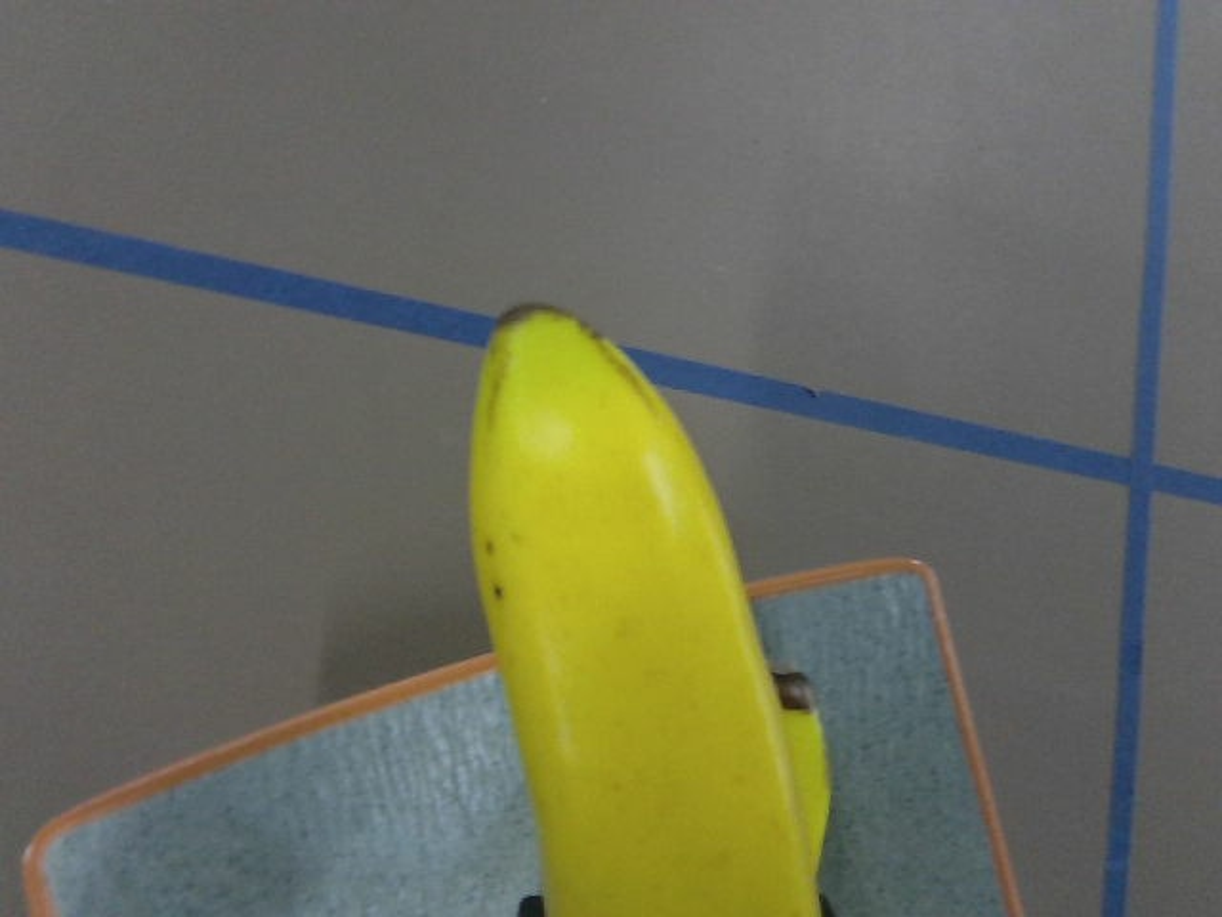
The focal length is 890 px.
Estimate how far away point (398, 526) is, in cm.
24.8
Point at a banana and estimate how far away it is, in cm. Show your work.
Location: (631, 658)
Edge pixels: (495, 647), (746, 594)
Apparent size = √((746 - 495)² + (647 - 594)²) = 257 px
Physical size ≈ 4.0 cm
Depth = focal length · physical size / apparent size = 890 · 4.0 / 257 = 13.9 cm
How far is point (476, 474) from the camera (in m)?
0.140
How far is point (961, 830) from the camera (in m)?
0.224
